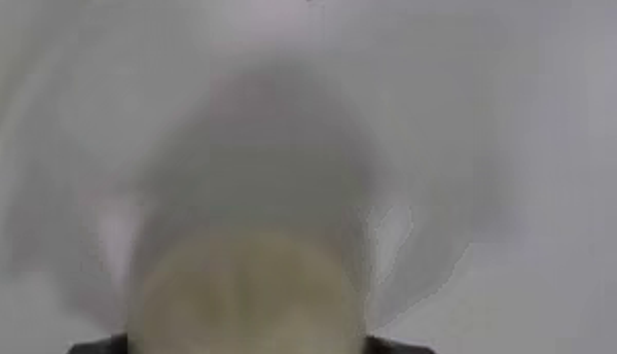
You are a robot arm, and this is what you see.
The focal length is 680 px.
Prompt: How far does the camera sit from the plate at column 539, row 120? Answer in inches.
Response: About 10.2 inches from the camera.

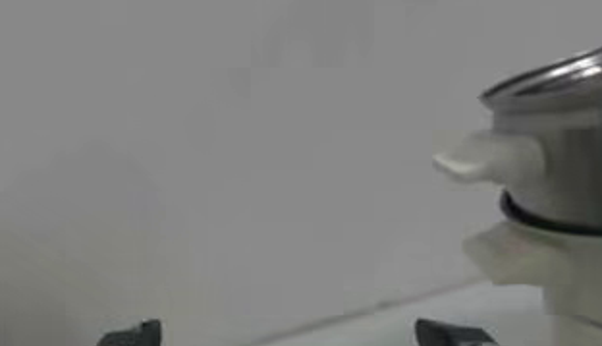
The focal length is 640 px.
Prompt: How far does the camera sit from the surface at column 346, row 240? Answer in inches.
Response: About 27.9 inches from the camera.

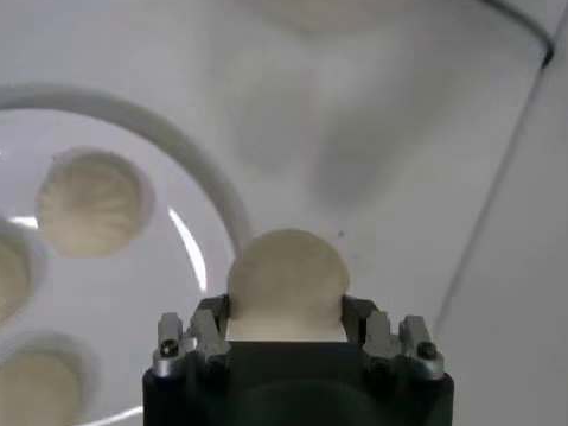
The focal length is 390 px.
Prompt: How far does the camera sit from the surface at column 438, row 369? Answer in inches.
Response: About 5.9 inches from the camera.

